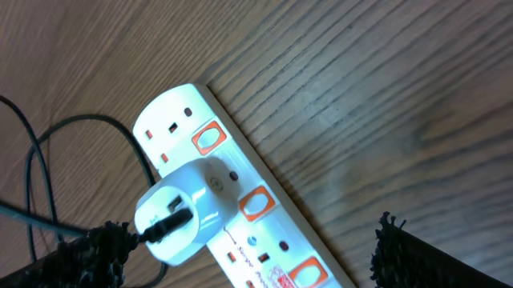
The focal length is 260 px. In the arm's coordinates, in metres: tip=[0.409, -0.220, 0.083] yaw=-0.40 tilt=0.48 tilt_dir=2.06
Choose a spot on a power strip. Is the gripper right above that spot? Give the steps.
Power strip: pixel (269, 251)
Going straight down, the gripper lands at: (305, 177)
Gap right in the picture ≈ -0.016 m
Gap up in the picture ≈ -0.045 m
Picture right, in the arm's axes = (cos(yaw), sin(yaw)) = (cos(-0.40), sin(-0.40)) = (0.921, -0.389)
Picture up, in the arm's axes = (-sin(yaw), cos(yaw)) = (0.389, 0.921)
Move = gap right · picture right + gap up · picture up = -0.016 · (0.921, -0.389) + (-0.045) · (0.389, 0.921) = (-0.032, -0.035) m
Target = tip + move = (0.409, -0.220) + (-0.032, -0.035) = (0.377, -0.255) m
Distance to move = √((-0.032)² + (-0.035)²) = 0.047 m
Lined up (within 0.02 m)? 0.047 ≥ 0.02, so no
